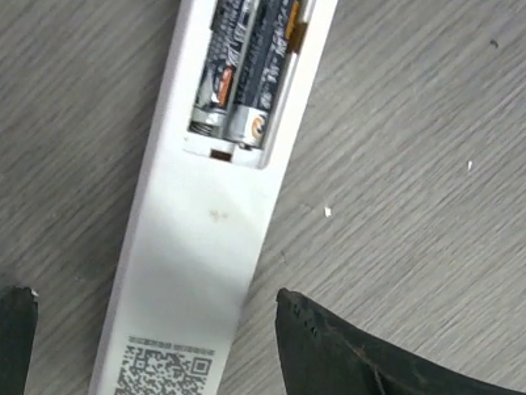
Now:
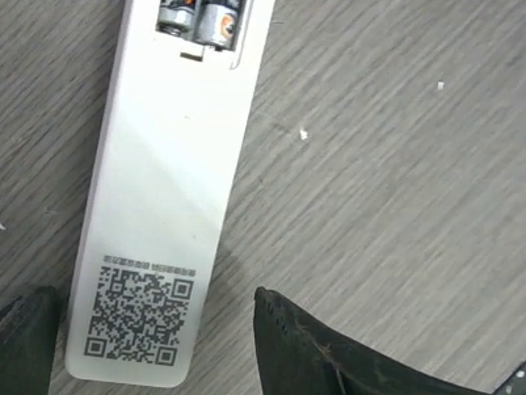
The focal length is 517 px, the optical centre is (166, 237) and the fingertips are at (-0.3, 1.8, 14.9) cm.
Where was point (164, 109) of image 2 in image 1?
[192, 203]
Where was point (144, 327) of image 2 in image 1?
out of view
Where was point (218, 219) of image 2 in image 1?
[240, 293]
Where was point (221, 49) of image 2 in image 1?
[250, 147]
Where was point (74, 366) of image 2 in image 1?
out of view
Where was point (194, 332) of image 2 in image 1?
out of view
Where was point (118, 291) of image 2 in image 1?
[141, 368]
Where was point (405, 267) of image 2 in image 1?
[420, 334]
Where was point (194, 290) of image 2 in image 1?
[212, 367]
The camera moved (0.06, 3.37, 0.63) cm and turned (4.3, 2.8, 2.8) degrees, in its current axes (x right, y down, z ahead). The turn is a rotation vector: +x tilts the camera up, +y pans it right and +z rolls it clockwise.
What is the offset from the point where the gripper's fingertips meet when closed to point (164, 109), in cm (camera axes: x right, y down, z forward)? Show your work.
In image 1: (192, 203)
Lens distortion: small
With the camera's turn undone = (192, 203) rotated by (-4.3, -2.8, -2.8) degrees = (166, 241)
Parallax in y = 241 − 109 = 132 px
Pixels from centre = 241 − 237 = 4 px
Depth = (focal length × move down − pixels from centre × move ahead) / parallax = (517 × 3.37 − 4 × 0.63) / 132 = (1742.29 − 2.52) / 132 = 1739.77 / 132 = 13.2 cm
Right of the camera = (x − centre x) × depth / focal length = (164 − 166) × 13.2 / 517 = -0.1 cm
Down from the camera = (y − centre y) × depth / focal length = (109 − 237) × 13.2 / 517 = -3.3 cm
Offset = (right, down, depth) − fingertips = (-0.1, -3.3, 13.2) − (-0.3, 1.8, 14.9) = (0.2, -5.1, -1.7) cm
Would the fingertips close on that exact spot? no
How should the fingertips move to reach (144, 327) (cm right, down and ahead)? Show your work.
In image 1: out of view, so can't triangulate
Depth ≈ 14.1 cm
Right of the camera = (x − centre x) × depth / focal length = (144 − 166) × 14.1 / 517 = -0.6 cm
Down from the camera = (y − centre y) × depth / focal length = (327 − 237) × 14.1 / 517 = 2.5 cm
Offset = (right, down, depth) − fingertips = (-0.6, 2.5, 14.1) − (-0.3, 1.8, 14.9) = (-0.3, 0.7, -0.8) cm
Would the fingertips close on that exact spot? yes
